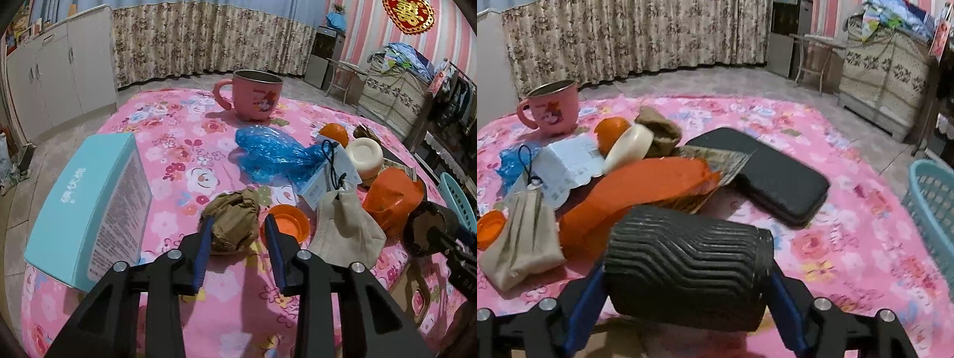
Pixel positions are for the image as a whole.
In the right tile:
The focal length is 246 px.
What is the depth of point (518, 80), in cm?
158.3
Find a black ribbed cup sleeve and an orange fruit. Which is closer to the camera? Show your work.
Black ribbed cup sleeve: at (689, 269), depth ~ 9.5 cm
Orange fruit: at (612, 130), depth ~ 25.8 cm
Comparison: 9.5 < 25.8
Closer to the camera: black ribbed cup sleeve
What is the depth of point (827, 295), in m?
0.138
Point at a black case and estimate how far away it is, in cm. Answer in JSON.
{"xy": [774, 175], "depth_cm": 22.8}
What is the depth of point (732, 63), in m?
2.550
